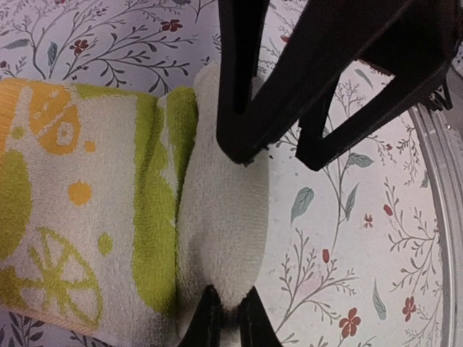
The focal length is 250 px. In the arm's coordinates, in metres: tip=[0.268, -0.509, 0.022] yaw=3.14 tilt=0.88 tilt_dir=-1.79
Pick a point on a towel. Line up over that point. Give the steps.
Towel: at (94, 157)
Going straight down, the gripper lands at: (230, 294)
Gap right in the picture ≈ -0.064 m
Gap up in the picture ≈ 0.057 m
Picture right, in the arm's axes = (cos(yaw), sin(yaw)) = (cos(3.14), sin(3.14)) = (-1.000, 0.002)
Picture up, in the arm's axes = (-sin(yaw), cos(yaw)) = (-0.002, -1.000)
Move = gap right × picture right + gap up × picture up = -0.064 × (-1.000, 0.002) + 0.057 × (-0.002, -1.000) = (0.064, -0.057) m
Target = tip + move = (0.268, -0.509) + (0.064, -0.057) = (0.332, -0.566) m
Length of the move = √(0.064² + (-0.057)²) = 0.086 m
Lined up to begin with (within 0.02 m)? 0.086 ≥ 0.02, so no
